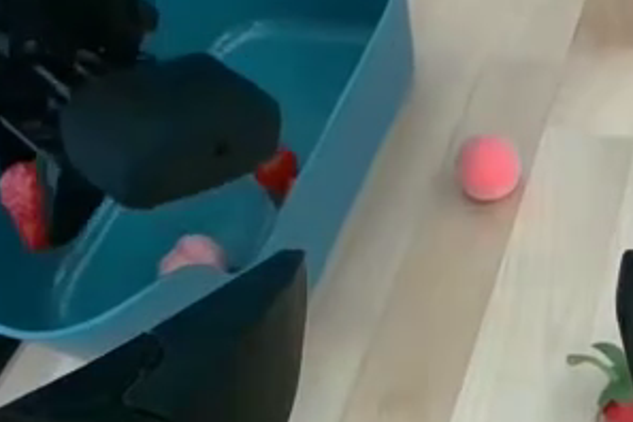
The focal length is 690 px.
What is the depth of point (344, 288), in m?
0.343
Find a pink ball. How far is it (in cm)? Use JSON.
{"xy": [487, 163], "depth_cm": 34.0}
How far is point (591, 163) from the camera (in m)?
0.349
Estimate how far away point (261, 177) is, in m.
0.379
